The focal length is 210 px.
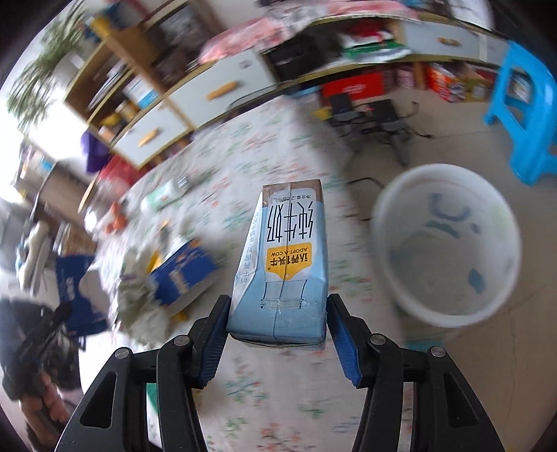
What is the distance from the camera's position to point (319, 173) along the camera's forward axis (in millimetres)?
250

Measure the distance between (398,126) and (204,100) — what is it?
0.680 m

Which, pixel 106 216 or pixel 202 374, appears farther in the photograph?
pixel 106 216

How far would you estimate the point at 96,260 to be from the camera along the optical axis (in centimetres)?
44.1

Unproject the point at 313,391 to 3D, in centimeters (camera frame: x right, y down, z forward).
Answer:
(3.0, 12.9, 15.5)

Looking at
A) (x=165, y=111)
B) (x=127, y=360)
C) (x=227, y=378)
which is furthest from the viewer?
(x=165, y=111)

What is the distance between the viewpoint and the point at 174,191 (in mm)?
327

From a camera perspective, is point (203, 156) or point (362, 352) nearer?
point (362, 352)

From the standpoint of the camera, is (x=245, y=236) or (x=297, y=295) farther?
(x=245, y=236)

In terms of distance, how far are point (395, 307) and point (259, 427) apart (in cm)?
17.7

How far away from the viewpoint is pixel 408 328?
299mm

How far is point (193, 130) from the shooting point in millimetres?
772

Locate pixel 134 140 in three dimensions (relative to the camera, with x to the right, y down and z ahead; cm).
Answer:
(-65.9, -47.2, 72.7)

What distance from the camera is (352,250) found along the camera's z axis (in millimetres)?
197

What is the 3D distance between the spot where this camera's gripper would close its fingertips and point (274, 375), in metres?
0.098

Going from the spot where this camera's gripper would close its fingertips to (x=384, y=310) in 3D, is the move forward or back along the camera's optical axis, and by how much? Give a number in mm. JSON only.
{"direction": "forward", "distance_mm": 36}

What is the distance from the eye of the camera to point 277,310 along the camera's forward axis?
0.338ft

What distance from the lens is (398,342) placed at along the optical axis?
15.2 centimetres

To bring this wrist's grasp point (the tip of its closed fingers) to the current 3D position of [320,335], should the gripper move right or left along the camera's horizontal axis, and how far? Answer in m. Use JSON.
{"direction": "right", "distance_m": 0.018}

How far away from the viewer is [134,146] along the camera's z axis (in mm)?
753

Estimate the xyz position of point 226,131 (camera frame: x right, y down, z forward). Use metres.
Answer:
(-0.109, -0.228, 0.382)

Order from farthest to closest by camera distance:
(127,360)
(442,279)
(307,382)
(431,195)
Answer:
(442,279), (431,195), (307,382), (127,360)

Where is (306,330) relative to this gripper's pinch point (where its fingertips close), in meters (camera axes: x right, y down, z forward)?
(0.011, 0.004, -0.033)

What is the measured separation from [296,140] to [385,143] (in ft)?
1.639

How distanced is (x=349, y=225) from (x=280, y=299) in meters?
0.135

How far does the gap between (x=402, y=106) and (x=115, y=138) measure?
4.183ft

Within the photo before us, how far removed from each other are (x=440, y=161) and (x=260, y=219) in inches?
26.95
